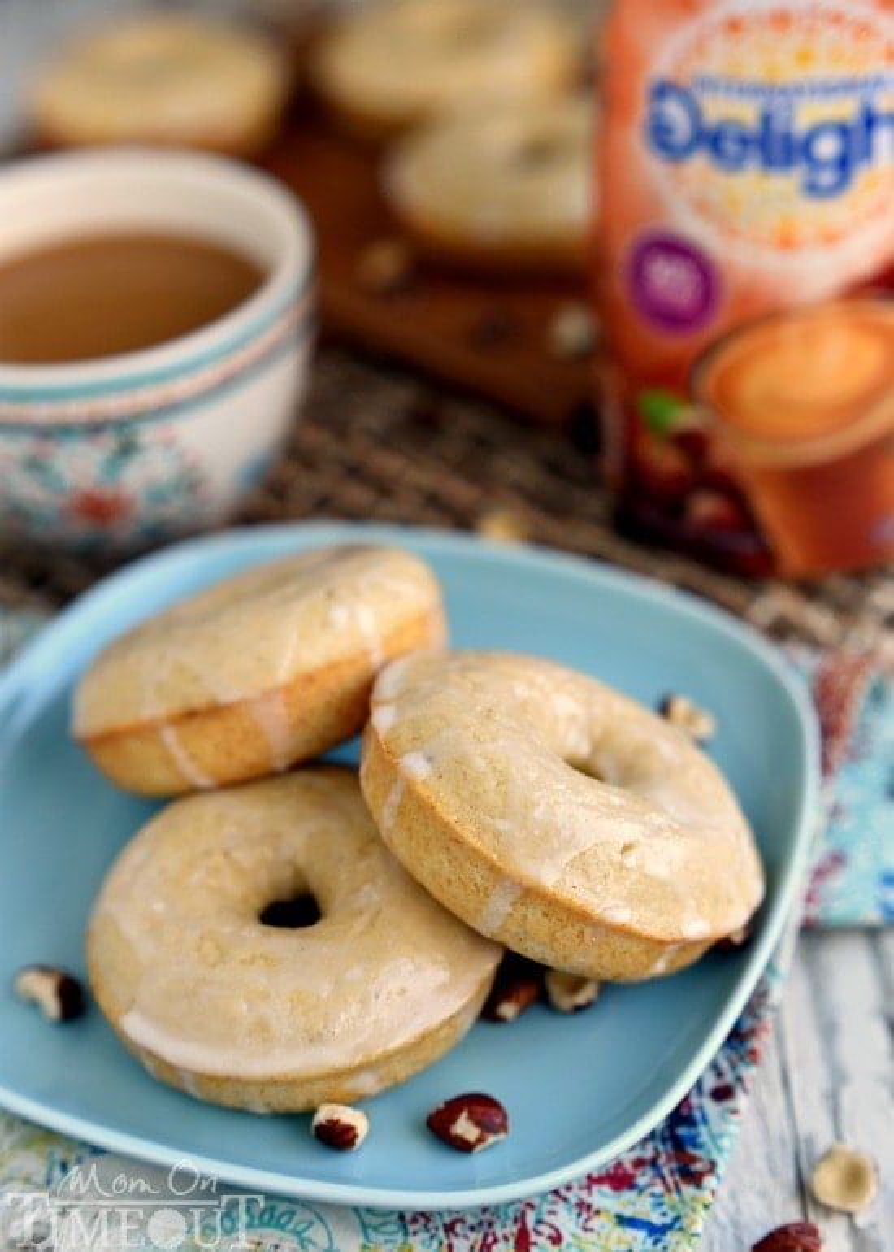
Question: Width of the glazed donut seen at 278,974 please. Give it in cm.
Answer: 7.7 centimetres

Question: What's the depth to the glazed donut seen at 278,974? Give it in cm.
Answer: 42.6 centimetres

